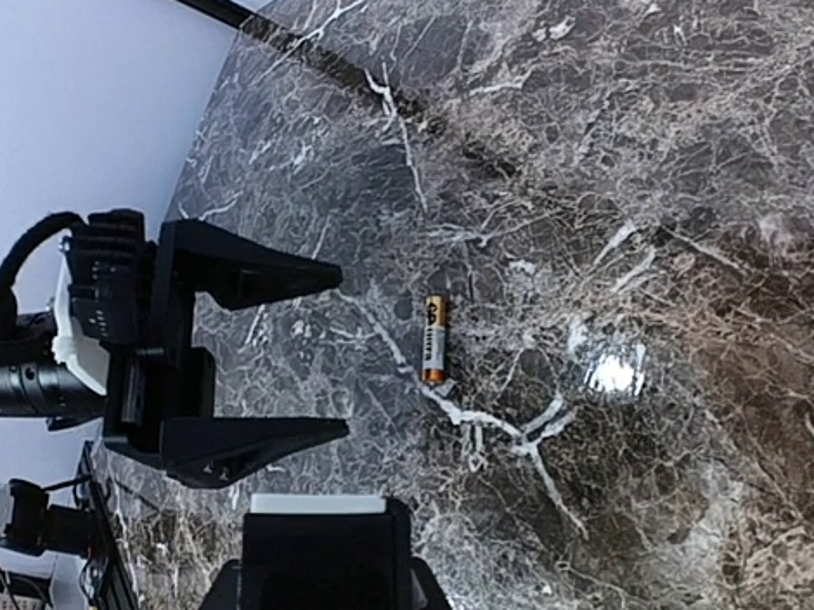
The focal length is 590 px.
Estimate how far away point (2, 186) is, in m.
0.762
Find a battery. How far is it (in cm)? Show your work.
Pixel: (433, 373)
Opposite edges: (433, 382), (436, 295)
Size in the image = √((436 - 433)² + (382 - 295)²) = 87 px
Actual size ≈ 4.4 cm
Depth = focal length · actual size / size in the image = 590 · 4.4 / 87 = 29.8 cm
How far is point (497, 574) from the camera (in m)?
0.215
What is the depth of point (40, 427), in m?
0.845
